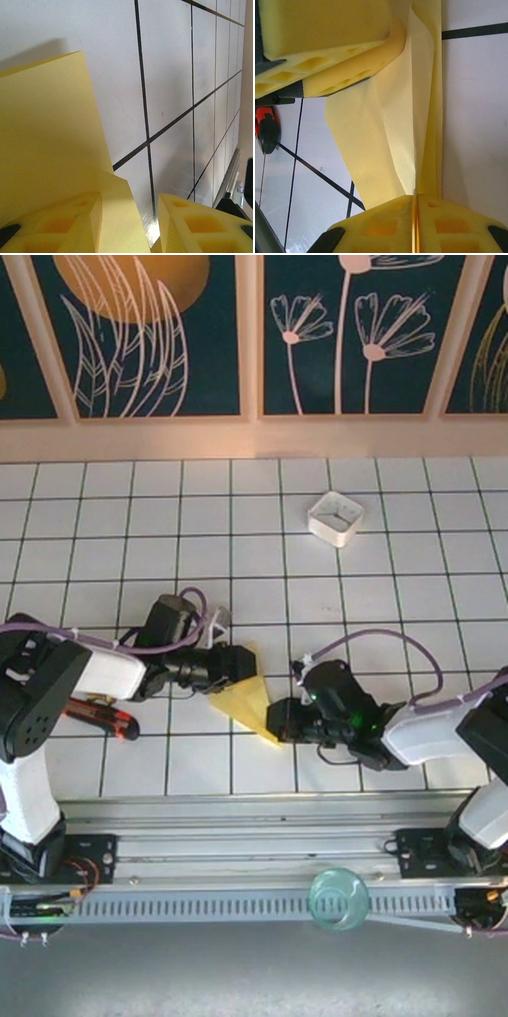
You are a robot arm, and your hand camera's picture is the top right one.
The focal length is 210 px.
What translation of the gripper, in its own frame, lands the fingertips on the paper plane at (394, 121) (cm)?
Left 1.0 centimetres, up 2.8 centimetres and forward 2.9 centimetres.

